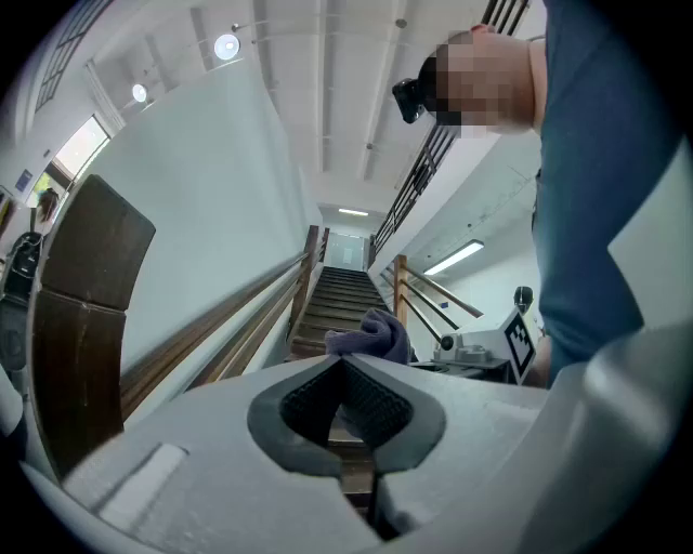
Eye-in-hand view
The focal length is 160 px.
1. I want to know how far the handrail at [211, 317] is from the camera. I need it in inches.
17.7
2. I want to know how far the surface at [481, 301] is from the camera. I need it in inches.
85.0
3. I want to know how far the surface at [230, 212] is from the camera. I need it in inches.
22.8
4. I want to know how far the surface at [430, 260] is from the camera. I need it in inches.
117.2
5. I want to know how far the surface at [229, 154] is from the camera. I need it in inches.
18.2
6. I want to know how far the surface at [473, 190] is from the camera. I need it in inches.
47.7
